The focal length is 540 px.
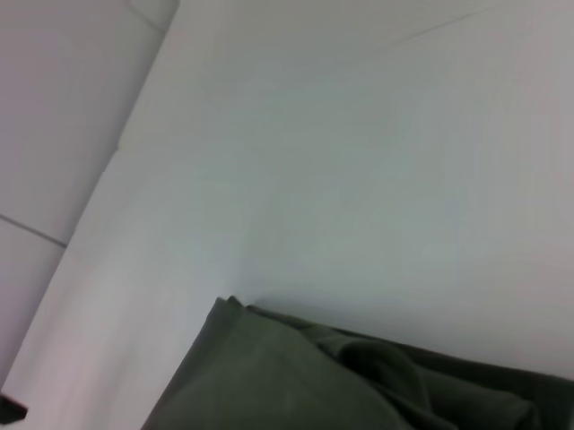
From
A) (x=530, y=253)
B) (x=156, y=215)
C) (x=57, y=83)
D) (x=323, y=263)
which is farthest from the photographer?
(x=57, y=83)

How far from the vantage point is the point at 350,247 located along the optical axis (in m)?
0.354

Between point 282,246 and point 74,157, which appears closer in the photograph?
point 282,246

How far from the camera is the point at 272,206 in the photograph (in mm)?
444

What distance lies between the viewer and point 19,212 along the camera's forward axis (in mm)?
782

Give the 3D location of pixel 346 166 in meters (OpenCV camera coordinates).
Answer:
(0.039, -0.037, 0.395)

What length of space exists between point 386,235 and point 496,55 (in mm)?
130

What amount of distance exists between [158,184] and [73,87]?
29.5cm

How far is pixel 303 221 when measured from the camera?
0.404 meters

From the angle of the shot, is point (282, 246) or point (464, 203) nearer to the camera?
point (464, 203)

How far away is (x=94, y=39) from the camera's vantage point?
2.808 feet

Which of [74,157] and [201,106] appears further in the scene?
[74,157]

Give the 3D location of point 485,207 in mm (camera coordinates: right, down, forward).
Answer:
(103, -5, 291)

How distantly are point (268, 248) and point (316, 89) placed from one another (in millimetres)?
153

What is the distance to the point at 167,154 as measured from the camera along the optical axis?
0.675 meters

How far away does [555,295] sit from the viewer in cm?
24.3

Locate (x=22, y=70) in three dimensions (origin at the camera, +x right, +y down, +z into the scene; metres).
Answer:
(-0.388, -0.212, 0.789)

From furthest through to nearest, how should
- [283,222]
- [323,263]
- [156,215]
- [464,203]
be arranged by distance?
[156,215] → [283,222] → [323,263] → [464,203]

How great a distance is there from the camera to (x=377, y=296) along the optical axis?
319mm

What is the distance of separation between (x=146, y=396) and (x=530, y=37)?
392 millimetres

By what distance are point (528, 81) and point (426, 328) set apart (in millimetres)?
151

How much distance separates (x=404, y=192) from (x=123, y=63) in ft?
2.246

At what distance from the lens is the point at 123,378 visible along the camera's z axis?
1.655ft
